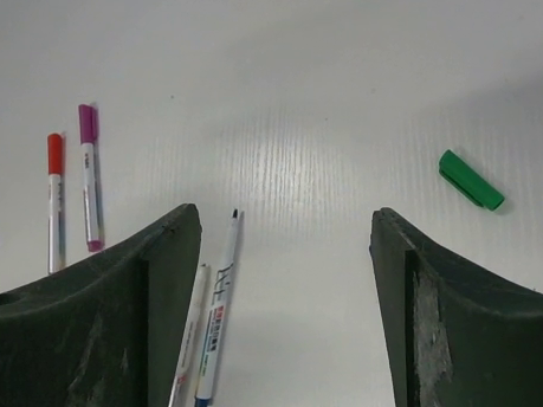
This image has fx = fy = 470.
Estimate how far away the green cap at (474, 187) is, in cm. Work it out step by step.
Physical size: about 4.1 cm
Endpoints: (441, 158), (497, 207)
Size in the image = sqrt((497 - 441)^2 + (207 - 158)^2) = 74 px
Depth = focal length * physical size / size in the image = 470 * 4.1 / 74 = 26.0 cm
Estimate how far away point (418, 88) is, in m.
0.301
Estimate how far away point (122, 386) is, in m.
0.082
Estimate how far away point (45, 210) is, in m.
0.436
